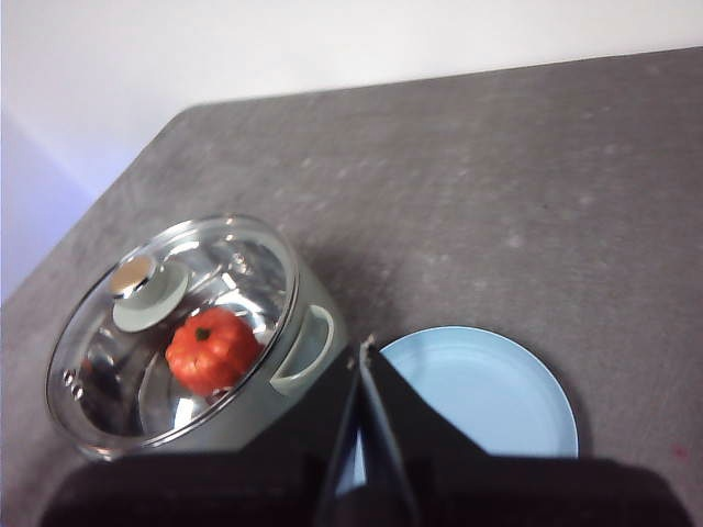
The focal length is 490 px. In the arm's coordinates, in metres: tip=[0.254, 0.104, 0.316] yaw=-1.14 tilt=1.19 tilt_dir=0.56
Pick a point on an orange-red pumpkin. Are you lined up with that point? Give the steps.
Orange-red pumpkin: at (211, 347)
Where the gripper would land if lowered straight down: below the image
Gap right in the image ≈ -0.193 m
Gap up in the image ≈ 0.179 m
Image right, in the arm's axes = (cos(yaw), sin(yaw)) = (cos(-1.14), sin(-1.14)) = (0.418, -0.909)
Image up, in the arm's axes = (-sin(yaw), cos(yaw)) = (0.909, 0.418)
Move = gap right * image right + gap up * image up = -0.193 * (0.418, -0.909) + 0.179 * (0.909, 0.418) = (0.082, 0.250) m
Target = tip + move = (0.254, 0.104) + (0.082, 0.250) = (0.336, 0.354) m
Distance to move = sqrt(0.082^2 + 0.250^2) = 0.263 m
Lined up (within 0.02 m)? 0.263 >= 0.02, so no
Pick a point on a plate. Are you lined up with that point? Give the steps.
Plate: at (484, 389)
Where the gripper would land if lowered straight down: below the image
Gap right in the image ≈ 0.028 m
Gap up in the image ≈ 0.156 m
Image right, in the arm's axes = (cos(yaw), sin(yaw)) = (cos(-1.14), sin(-1.14)) = (0.418, -0.909)
Image up, in the arm's axes = (-sin(yaw), cos(yaw)) = (0.909, 0.418)
Move = gap right * image right + gap up * image up = 0.028 * (0.418, -0.909) + 0.156 * (0.909, 0.418) = (0.154, 0.040) m
Target = tip + move = (0.254, 0.104) + (0.154, 0.040) = (0.408, 0.144) m
Distance to move = sqrt(0.154^2 + 0.040^2) = 0.159 m
Lined up (within 0.02 m)? 0.159 >= 0.02, so no
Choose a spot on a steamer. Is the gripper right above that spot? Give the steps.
Steamer: at (297, 329)
Where the gripper would land if lowered straight down: below the image
Gap right in the image ≈ -0.104 m
Gap up in the image ≈ 0.163 m
Image right, in the arm's axes = (cos(yaw), sin(yaw)) = (cos(-1.14), sin(-1.14)) = (0.418, -0.909)
Image up, in the arm's axes = (-sin(yaw), cos(yaw)) = (0.909, 0.418)
Move = gap right * image right + gap up * image up = -0.104 * (0.418, -0.909) + 0.163 * (0.909, 0.418) = (0.105, 0.163) m
Target = tip + move = (0.254, 0.104) + (0.105, 0.163) = (0.359, 0.267) m
Distance to move = sqrt(0.105^2 + 0.163^2) = 0.194 m
Lined up (within 0.02 m)? 0.194 >= 0.02, so no
